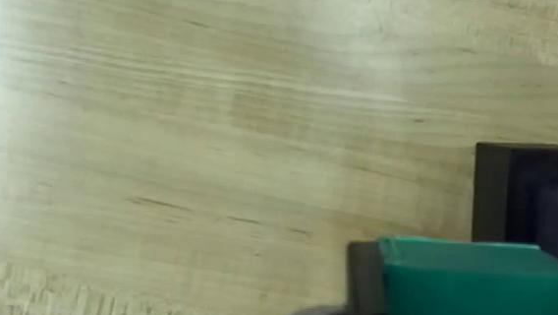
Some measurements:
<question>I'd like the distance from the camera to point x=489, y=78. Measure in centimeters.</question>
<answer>The camera is 30.8 centimeters from point x=489, y=78.</answer>
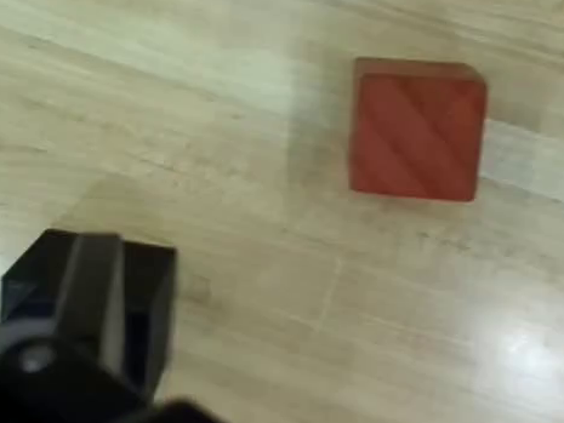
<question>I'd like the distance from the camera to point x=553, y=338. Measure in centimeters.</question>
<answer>The camera is 43.6 centimeters from point x=553, y=338.</answer>
